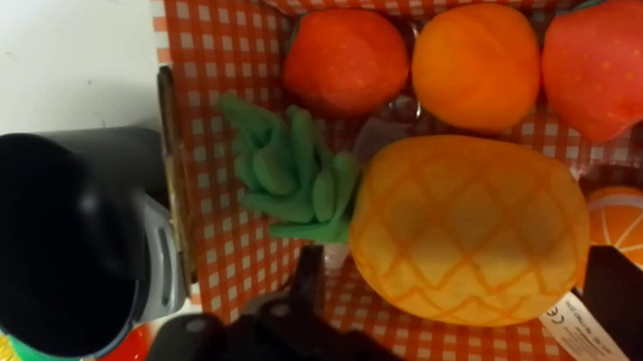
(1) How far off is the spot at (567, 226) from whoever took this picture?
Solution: approx. 17.0 cm
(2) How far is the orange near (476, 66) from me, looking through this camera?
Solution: approx. 19.3 cm
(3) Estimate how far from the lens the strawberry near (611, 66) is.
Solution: approx. 17.7 cm
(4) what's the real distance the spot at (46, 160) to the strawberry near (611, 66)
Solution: approx. 28.2 cm
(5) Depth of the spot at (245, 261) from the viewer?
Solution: approx. 22.3 cm
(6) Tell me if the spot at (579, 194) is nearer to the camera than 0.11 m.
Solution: no
